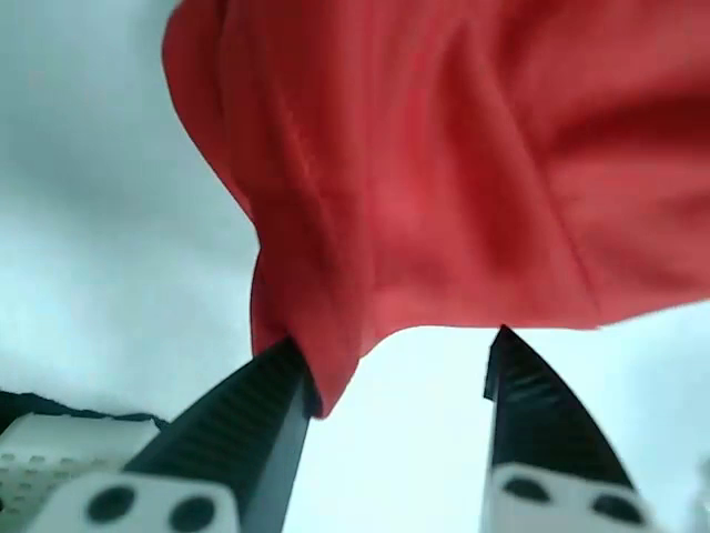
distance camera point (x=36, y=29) 12.6 cm
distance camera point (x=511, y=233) 14.3 cm
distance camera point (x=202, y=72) 12.6 cm
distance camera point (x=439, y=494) 19.9 cm
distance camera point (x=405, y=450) 18.9 cm
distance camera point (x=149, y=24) 12.5 cm
